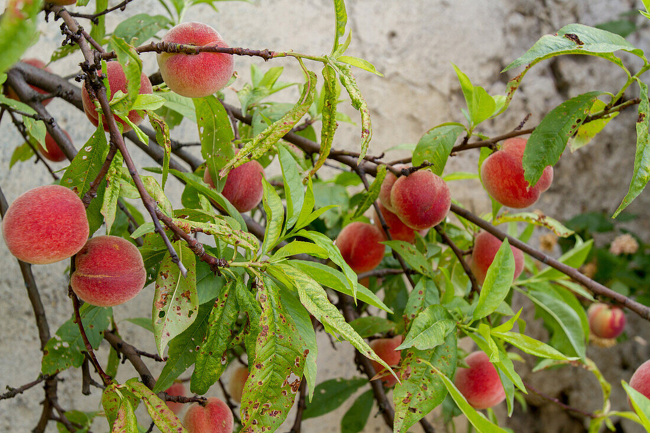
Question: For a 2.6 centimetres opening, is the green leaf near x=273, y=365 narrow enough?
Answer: No.

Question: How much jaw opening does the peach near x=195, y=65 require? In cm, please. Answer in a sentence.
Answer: A gripper closing on the peach near x=195, y=65 needs an opening of about 6.1 centimetres.

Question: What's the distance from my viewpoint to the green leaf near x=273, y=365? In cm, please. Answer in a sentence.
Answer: From the lens, the green leaf near x=273, y=365 is about 53.9 centimetres away.

